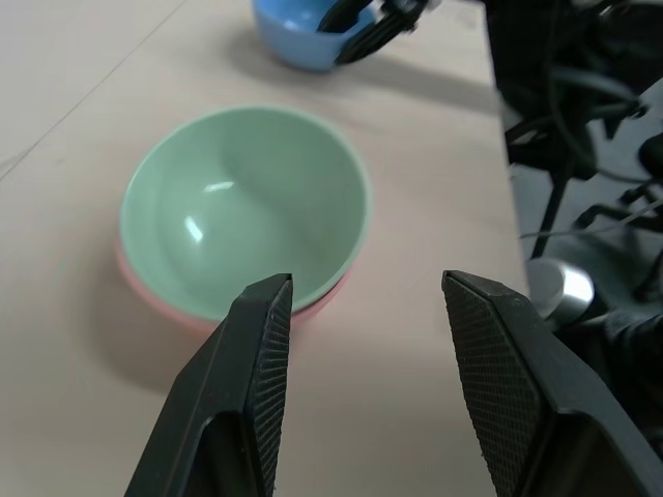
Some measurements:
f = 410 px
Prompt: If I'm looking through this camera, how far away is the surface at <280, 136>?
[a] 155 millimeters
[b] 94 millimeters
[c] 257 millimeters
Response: [c] 257 millimeters

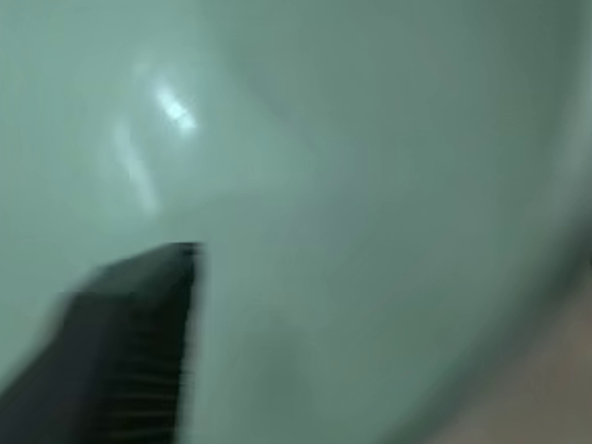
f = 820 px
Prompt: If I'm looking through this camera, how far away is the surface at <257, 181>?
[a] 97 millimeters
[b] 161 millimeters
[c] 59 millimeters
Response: [b] 161 millimeters

